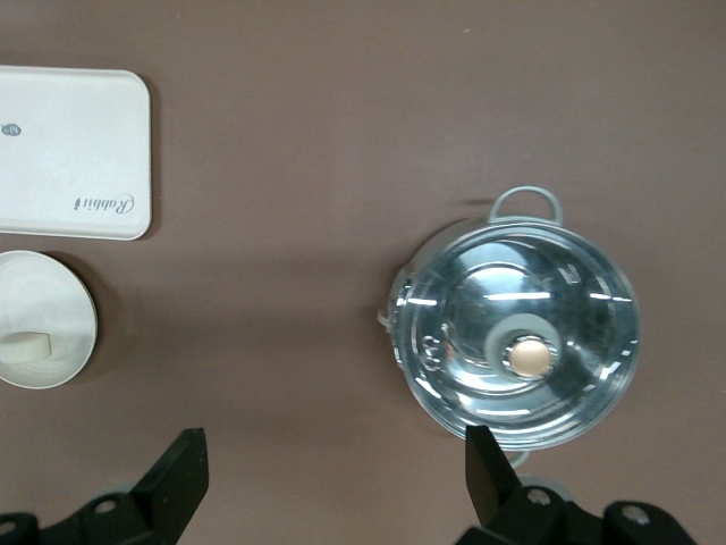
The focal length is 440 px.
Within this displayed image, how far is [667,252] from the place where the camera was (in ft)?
1.789

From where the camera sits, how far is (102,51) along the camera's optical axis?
56.8cm

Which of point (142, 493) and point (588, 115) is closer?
point (142, 493)

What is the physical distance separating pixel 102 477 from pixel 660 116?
3.000ft

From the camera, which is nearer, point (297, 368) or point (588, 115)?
point (588, 115)

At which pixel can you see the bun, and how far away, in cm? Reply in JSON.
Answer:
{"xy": [24, 343], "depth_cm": 61.7}

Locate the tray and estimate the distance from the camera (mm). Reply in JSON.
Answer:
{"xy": [68, 154], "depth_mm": 588}

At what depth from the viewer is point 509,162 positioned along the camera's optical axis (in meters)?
0.546

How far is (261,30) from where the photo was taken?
548 millimetres

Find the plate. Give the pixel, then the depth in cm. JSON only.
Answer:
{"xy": [45, 294], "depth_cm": 61.9}

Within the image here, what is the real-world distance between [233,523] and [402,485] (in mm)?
263

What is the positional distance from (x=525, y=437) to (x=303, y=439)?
0.308 meters

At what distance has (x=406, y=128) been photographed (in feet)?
1.806

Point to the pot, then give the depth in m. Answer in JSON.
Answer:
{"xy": [517, 341], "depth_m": 0.405}

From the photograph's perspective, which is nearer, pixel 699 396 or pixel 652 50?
pixel 652 50

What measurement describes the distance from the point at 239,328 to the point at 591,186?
19.48 inches

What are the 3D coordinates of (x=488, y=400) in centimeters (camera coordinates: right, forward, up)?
(14.4, 51.4, -14.8)

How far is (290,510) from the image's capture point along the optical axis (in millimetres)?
641

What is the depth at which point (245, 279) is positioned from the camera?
1.958ft

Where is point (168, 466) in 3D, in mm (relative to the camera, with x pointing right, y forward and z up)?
(-55, 122, -54)

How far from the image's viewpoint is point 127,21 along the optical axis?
560 mm
